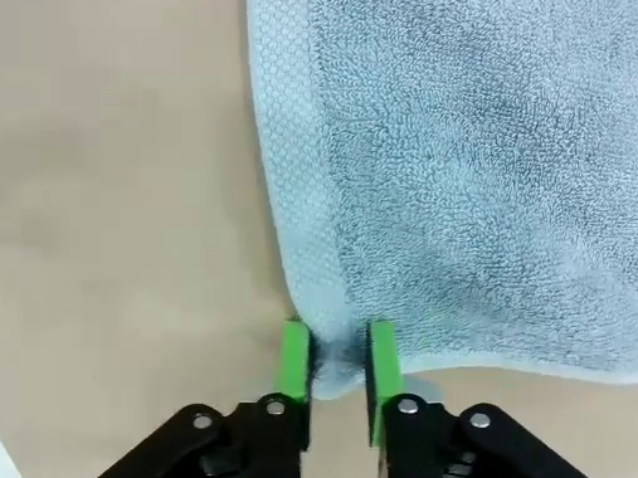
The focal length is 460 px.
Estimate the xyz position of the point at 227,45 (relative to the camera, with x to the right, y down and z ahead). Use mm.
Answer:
(-26, -55, 120)

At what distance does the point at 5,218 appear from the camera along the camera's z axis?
138 mm

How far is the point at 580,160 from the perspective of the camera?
5.23 inches

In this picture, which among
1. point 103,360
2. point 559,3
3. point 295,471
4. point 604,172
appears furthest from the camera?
point 103,360

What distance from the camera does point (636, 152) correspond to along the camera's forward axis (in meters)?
0.132

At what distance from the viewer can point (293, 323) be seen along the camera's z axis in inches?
5.90

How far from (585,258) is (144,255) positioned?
0.511 feet

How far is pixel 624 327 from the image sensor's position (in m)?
0.159

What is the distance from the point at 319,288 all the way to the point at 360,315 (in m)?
0.017

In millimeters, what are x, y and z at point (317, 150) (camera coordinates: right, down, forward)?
(0, -26, 132)

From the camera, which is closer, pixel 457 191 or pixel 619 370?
pixel 457 191

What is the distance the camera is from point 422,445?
89 millimetres

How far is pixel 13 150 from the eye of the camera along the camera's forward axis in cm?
12.9

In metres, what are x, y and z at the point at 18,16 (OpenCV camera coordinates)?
(-0.098, -0.072, 0.112)

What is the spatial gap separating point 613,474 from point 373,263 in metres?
0.211

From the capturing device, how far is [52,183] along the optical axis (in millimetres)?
134

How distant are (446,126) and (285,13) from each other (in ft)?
0.188

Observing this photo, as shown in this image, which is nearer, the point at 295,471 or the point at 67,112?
the point at 295,471

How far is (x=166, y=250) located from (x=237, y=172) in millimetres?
36

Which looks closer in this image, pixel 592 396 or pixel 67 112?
pixel 67 112

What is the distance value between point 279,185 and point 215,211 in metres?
0.022

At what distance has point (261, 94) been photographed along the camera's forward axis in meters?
0.126

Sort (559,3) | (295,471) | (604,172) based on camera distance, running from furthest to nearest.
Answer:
(604,172) → (559,3) → (295,471)
